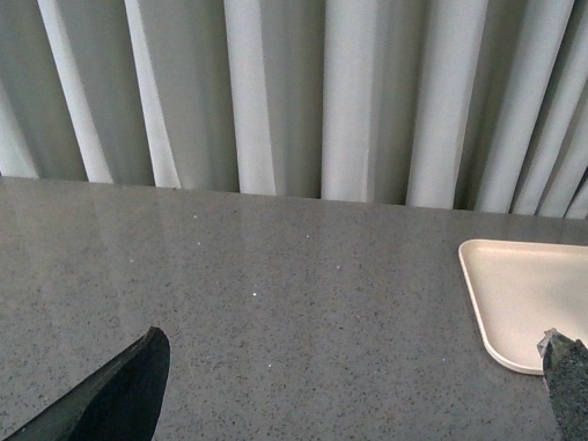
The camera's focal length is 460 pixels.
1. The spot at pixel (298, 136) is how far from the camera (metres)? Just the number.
0.695
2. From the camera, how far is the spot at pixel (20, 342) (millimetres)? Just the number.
438
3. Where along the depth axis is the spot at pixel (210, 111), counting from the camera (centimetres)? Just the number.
70.1
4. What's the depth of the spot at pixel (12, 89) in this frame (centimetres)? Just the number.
71.3
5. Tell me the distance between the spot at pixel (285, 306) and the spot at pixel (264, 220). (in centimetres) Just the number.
19.5
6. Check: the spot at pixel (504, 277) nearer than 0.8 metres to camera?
yes
